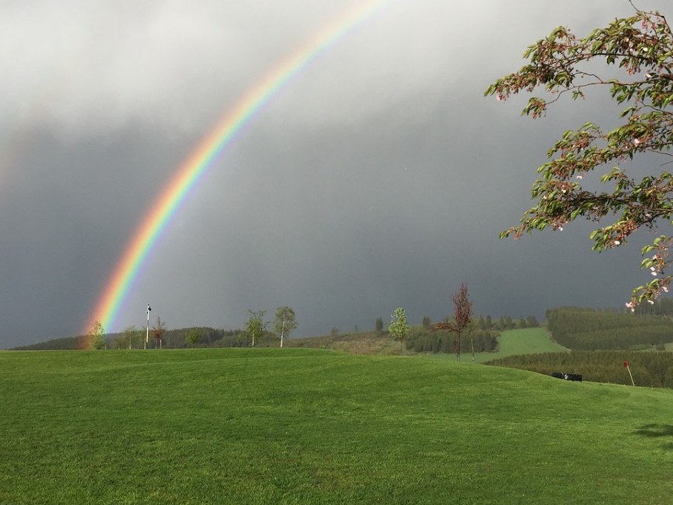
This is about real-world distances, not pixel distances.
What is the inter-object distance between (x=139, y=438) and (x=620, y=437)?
16592 mm

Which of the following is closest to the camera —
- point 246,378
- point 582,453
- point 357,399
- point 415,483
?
point 415,483

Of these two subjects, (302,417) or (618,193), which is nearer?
(618,193)

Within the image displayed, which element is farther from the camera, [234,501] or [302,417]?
[302,417]

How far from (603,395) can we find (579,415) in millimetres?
7142

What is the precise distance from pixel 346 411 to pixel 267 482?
10496 millimetres

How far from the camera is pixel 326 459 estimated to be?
13.5m

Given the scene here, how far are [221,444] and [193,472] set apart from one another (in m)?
2.94

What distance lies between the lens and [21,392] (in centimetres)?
2240

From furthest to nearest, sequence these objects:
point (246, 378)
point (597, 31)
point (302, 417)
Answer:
point (246, 378), point (302, 417), point (597, 31)

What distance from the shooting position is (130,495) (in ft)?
32.2

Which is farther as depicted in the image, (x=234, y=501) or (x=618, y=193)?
(x=234, y=501)

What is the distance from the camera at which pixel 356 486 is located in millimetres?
11135

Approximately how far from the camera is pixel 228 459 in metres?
13.0

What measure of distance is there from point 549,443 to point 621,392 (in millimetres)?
16031

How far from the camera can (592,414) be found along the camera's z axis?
22920 mm

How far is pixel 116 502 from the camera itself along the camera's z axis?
9336 mm

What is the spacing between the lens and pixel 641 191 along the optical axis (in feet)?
22.2

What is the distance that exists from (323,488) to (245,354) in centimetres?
3792

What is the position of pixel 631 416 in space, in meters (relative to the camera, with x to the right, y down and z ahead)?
(13.66, 7.59, 22.98)

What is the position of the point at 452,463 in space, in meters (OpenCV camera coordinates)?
(3.15, 5.70, 13.70)

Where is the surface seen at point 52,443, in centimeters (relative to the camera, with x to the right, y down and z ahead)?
(-735, 497, 1381)

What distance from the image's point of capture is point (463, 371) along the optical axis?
33949 mm
